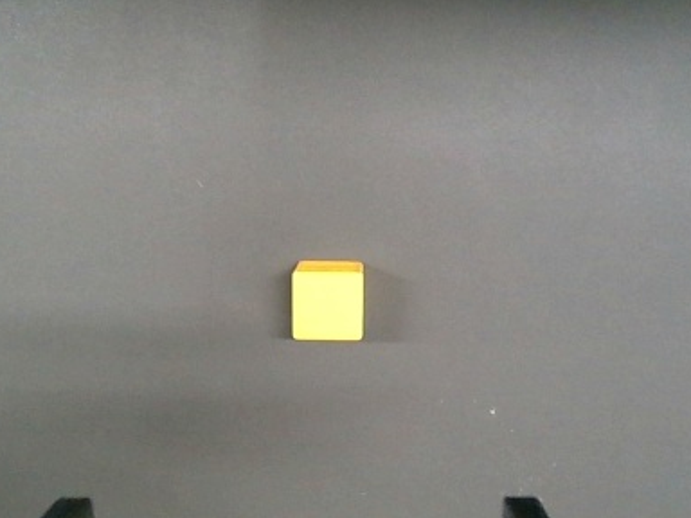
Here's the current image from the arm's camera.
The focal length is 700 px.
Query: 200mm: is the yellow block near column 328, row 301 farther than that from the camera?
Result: yep
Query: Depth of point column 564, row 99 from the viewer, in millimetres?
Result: 528
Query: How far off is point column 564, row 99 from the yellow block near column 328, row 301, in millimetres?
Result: 234
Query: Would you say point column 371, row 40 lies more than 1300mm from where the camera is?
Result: nope
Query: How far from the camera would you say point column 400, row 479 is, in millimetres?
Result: 571
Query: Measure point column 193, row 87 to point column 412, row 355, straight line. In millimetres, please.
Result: 268
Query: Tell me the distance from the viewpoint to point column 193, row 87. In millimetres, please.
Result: 527
